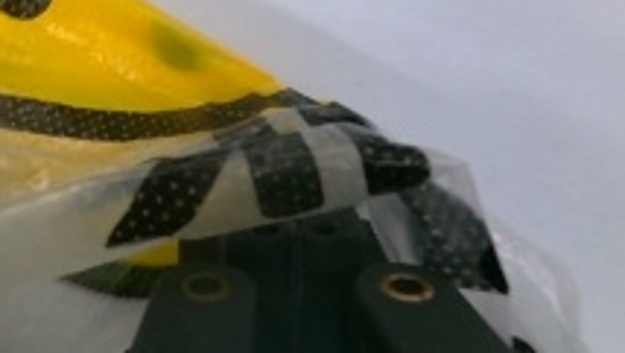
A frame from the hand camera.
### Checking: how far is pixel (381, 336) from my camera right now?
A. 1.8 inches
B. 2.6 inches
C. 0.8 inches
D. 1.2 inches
B

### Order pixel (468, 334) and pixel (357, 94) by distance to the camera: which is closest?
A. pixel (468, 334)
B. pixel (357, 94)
A

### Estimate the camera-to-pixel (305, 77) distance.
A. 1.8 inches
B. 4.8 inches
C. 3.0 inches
B

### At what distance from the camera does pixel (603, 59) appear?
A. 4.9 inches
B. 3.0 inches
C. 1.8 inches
A

